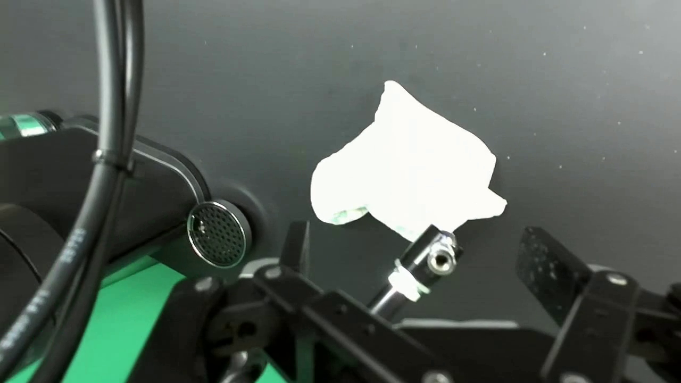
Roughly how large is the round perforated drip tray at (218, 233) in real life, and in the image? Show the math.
Actual size ~ 9.1 cm
Edges: (208, 201), (230, 267)
Size in the image = sqrt((230 - 208)**2 + (267 - 201)**2) = 70 px
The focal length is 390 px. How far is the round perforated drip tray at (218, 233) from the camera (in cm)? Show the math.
Depth = focal length * actual size / size in the image = 390 * 9.1 / 70 = 50.7 cm
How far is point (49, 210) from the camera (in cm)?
37.7
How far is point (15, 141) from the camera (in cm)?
47.8
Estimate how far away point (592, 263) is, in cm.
38.5
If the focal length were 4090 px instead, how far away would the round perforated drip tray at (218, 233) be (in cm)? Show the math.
Depth = focal length * actual size / size in the image = 4090 * 9.1 / 70 = 531.7 cm
